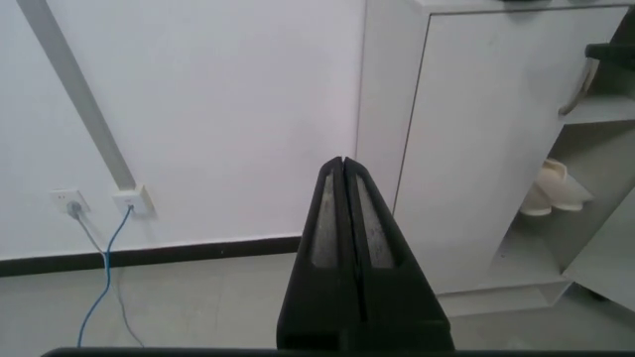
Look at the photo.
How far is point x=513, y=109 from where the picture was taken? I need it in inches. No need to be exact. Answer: 18 in
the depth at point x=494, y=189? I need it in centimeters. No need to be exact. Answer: 56 cm
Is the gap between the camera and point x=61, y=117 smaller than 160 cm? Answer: Yes
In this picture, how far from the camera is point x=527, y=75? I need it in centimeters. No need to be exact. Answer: 42 cm
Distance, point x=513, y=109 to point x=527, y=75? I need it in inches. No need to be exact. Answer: 2 in
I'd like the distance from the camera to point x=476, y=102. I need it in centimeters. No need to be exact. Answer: 44 cm
